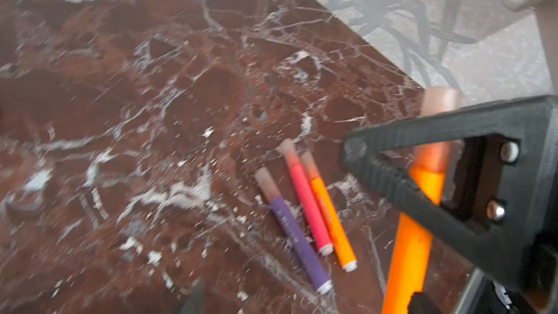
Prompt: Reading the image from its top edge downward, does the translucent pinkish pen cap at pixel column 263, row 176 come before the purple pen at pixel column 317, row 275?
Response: yes

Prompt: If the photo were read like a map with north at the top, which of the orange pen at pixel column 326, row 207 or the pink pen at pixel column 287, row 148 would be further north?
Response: the pink pen

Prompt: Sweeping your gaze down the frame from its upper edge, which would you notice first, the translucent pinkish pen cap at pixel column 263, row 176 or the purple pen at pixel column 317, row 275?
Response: the translucent pinkish pen cap

